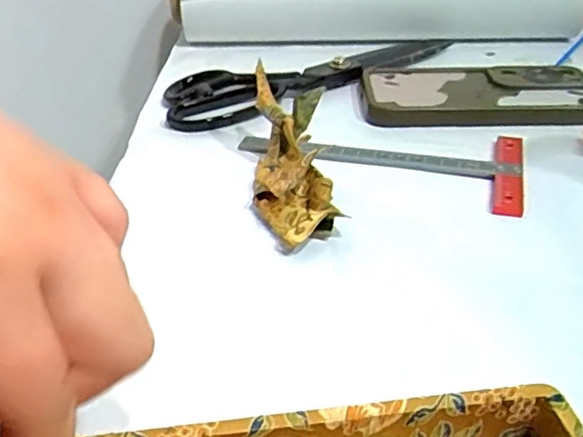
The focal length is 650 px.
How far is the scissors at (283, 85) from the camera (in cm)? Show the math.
Edges: (162, 101), (452, 43)
Physical size across the view ≈ 22.2 cm
Size in the image = √((452 − 162)² + (101 − 43)²) = 296 px
Distance = focal length × physical size ÷ size in the image = 650 × 22.2 ÷ 296 = 48.8 cm
